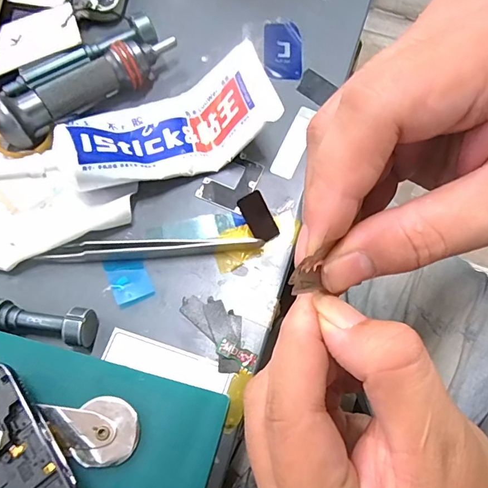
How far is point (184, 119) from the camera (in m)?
0.189
